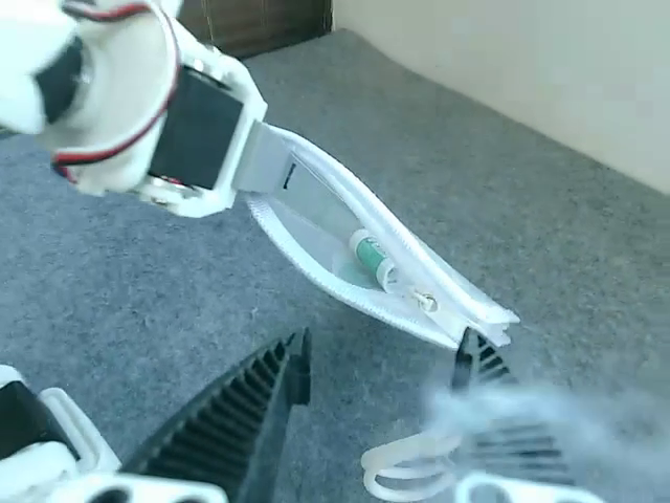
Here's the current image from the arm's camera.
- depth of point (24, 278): 39 centimetres.
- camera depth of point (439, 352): 34 centimetres.
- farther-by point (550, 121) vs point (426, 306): 34 centimetres.
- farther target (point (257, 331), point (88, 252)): Point (88, 252).
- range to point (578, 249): 42 centimetres.
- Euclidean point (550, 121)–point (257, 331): 42 centimetres.
